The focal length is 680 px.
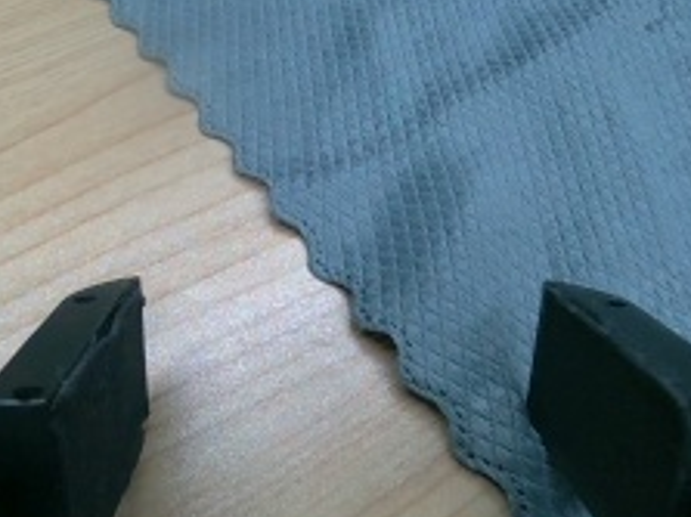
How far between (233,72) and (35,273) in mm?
61

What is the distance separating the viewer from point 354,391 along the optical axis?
10.8 centimetres

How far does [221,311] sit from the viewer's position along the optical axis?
0.373 feet

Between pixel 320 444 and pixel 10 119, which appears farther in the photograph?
pixel 10 119

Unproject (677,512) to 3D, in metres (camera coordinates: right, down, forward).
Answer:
(0.032, 0.025, 0.069)

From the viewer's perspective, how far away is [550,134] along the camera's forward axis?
143 millimetres

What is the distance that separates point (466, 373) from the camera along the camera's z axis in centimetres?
11.2

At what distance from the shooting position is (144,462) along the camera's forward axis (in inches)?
3.87

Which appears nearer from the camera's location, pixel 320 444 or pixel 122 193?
pixel 320 444

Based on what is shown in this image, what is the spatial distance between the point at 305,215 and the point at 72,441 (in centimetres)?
7.0

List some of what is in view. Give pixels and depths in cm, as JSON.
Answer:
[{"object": "grey cloth", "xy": [611, 122], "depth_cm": 14.6}]

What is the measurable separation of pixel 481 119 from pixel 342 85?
30 millimetres

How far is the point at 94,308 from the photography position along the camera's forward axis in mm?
81

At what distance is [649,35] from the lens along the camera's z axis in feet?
0.527

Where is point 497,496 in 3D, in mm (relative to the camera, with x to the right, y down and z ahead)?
(22, 36, 101)

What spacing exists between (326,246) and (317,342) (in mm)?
19

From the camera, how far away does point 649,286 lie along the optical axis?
4.92 inches
